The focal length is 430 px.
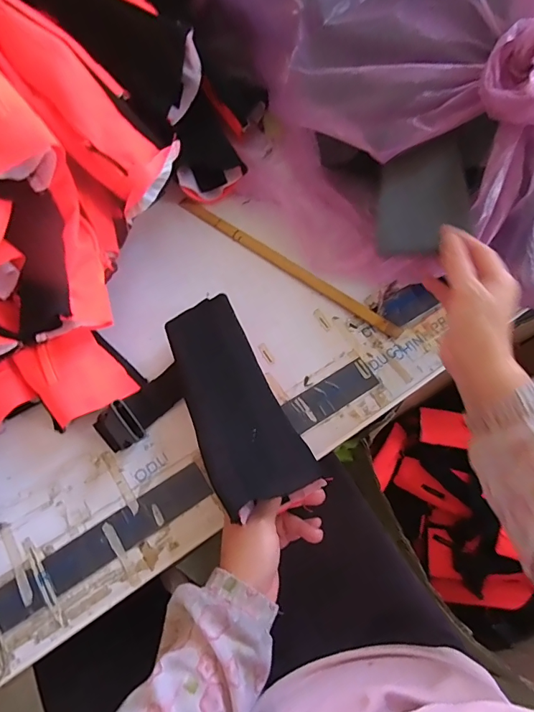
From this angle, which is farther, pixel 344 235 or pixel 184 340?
pixel 344 235

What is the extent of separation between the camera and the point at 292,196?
544 mm

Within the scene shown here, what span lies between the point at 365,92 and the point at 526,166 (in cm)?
18.5

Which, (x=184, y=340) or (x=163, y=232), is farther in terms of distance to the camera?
(x=163, y=232)

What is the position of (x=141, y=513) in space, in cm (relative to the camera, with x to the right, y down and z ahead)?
(-12.7, 16.0, 43.5)

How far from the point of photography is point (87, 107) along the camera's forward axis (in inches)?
16.96

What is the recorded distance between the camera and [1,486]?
446 millimetres

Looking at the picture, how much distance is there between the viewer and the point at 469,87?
0.443 metres

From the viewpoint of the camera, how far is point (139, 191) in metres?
0.454

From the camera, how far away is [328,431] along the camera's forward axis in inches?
18.41

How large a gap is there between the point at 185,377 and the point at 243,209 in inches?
10.20

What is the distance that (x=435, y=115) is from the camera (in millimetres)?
453

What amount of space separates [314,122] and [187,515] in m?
0.464

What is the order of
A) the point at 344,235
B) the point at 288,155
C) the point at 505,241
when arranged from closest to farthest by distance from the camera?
the point at 505,241
the point at 344,235
the point at 288,155

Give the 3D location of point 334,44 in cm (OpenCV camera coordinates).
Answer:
(7.5, -34.7, 47.5)

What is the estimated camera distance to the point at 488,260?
39.2 cm

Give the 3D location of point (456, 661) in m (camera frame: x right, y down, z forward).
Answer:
(0.176, 0.284, 0.397)

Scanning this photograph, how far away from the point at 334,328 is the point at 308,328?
3.1 centimetres

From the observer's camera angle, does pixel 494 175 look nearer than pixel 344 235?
Yes

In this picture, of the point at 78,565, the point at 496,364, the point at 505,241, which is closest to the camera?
the point at 496,364

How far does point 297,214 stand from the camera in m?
0.543

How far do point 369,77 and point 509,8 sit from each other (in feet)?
0.507

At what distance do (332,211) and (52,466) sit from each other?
433 millimetres
